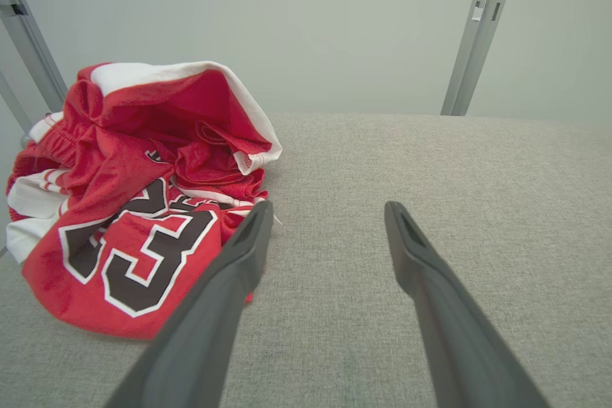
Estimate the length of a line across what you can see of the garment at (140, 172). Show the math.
Real span ≈ 17.7 cm
Edge pixels: (38, 298), (226, 68)
Span in pixels = sqrt((226 - 38)^2 + (298 - 68)^2) = 297 px
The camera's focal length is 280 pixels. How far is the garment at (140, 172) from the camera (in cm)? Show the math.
Depth = focal length * real span / span in pixels = 280 * 17.7 / 297 = 16.7 cm
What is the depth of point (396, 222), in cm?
9.2
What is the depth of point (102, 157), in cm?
17.2
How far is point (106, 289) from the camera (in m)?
0.157
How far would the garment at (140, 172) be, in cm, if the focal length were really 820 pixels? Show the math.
Depth = focal length * real span / span in pixels = 820 * 17.7 / 297 = 48.9 cm
